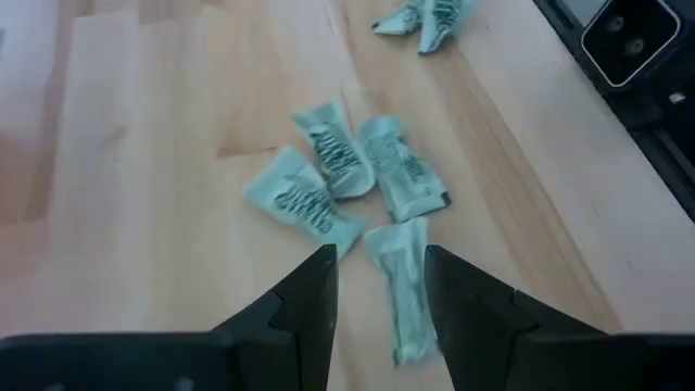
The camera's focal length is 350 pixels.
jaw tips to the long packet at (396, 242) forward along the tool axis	0.052 meters
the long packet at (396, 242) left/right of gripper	Right
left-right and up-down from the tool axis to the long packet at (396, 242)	0.011 meters right, then 0.020 meters down
